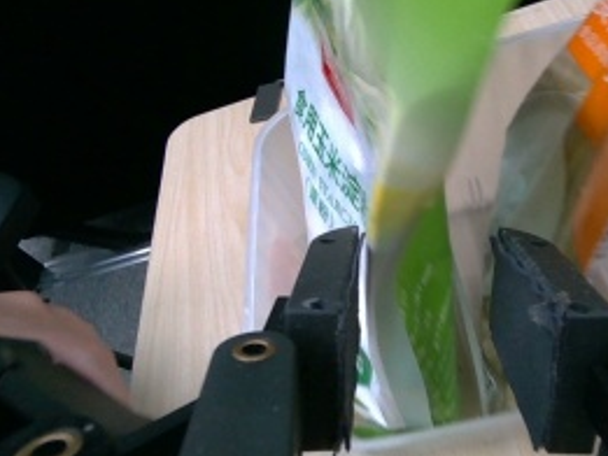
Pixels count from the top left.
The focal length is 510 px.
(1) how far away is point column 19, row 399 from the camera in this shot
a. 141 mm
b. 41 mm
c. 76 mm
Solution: a
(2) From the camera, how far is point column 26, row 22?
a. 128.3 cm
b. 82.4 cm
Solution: b
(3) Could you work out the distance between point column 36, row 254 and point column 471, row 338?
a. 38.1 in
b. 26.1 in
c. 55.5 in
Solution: c
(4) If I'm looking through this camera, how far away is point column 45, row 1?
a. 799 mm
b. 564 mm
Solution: a
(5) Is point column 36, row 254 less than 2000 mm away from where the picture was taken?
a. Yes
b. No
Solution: a
